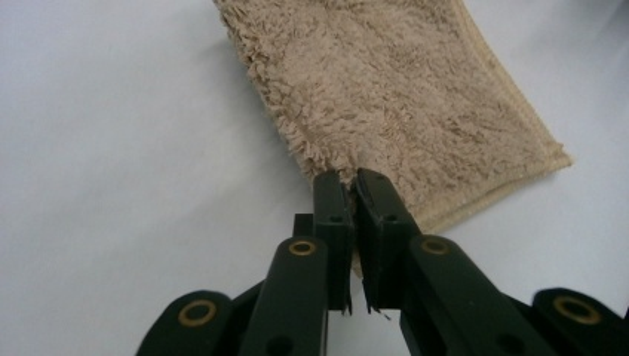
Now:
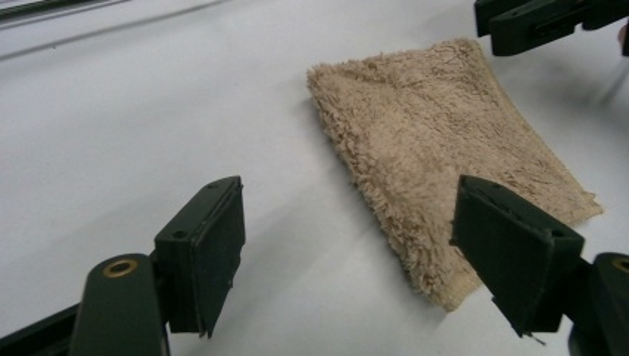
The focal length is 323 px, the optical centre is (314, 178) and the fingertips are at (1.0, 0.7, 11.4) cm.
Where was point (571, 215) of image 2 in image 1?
[525, 169]
